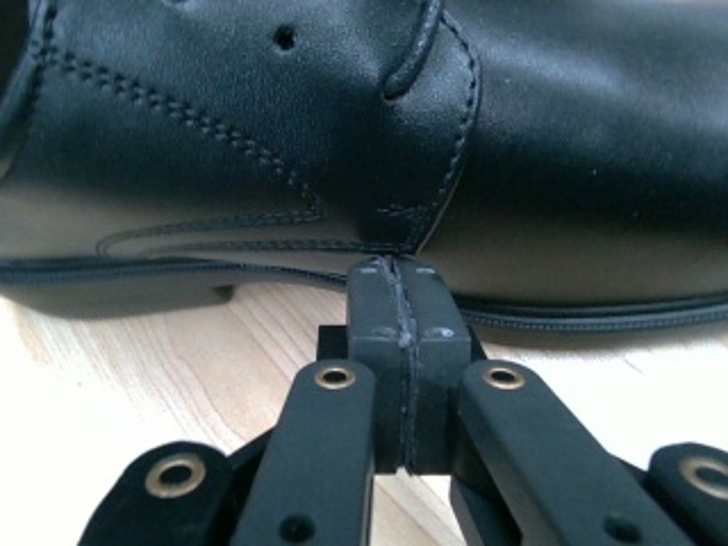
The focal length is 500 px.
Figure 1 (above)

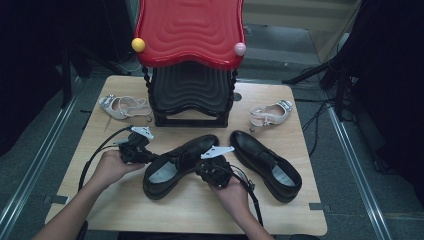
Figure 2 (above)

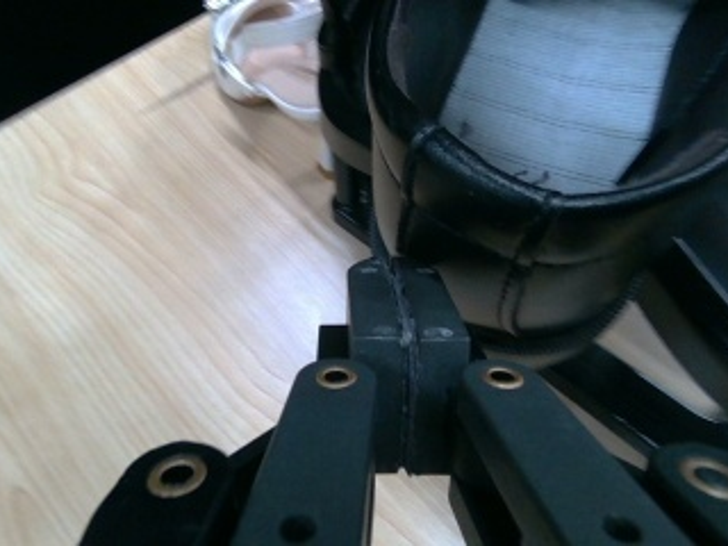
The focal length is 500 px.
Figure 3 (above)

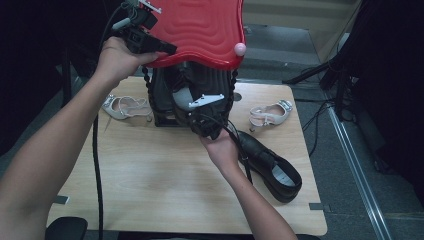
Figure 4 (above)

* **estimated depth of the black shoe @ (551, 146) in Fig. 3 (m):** 0.133
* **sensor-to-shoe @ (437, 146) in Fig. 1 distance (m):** 0.086
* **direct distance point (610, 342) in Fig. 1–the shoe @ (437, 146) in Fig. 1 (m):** 0.076
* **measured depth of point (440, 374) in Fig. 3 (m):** 0.082
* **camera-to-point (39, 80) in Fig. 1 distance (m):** 0.075
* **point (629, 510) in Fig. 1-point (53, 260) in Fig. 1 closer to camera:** point (629, 510) in Fig. 1
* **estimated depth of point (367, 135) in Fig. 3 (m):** 0.195
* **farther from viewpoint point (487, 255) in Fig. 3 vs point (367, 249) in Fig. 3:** point (367, 249) in Fig. 3
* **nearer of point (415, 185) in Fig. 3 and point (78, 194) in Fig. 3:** point (415, 185) in Fig. 3
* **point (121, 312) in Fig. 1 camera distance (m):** 0.165
